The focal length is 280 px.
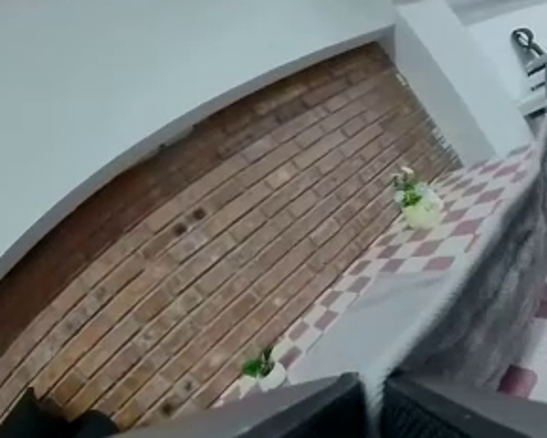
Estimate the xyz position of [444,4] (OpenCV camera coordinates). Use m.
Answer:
(0.765, -1.105, 1.060)

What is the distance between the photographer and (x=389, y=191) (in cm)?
104.5

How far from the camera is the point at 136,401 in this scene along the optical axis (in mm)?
763

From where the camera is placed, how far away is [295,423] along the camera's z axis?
6.7 centimetres

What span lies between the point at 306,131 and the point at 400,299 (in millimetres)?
699

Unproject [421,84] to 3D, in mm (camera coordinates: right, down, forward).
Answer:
(631, -629, 1100)

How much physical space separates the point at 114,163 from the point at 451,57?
133.5 centimetres

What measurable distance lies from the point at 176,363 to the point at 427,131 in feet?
4.362

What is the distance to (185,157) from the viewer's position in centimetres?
91.4

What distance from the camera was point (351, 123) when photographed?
106.0 centimetres

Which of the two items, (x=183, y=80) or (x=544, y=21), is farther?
(x=544, y=21)

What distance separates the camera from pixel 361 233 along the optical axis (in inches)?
38.91

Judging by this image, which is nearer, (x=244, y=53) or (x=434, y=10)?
(x=244, y=53)

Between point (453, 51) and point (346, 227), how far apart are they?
962 millimetres

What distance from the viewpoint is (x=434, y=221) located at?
0.733 m

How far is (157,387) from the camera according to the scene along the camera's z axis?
78.3 centimetres

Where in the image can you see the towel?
[512,270]

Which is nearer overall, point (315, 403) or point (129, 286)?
point (315, 403)
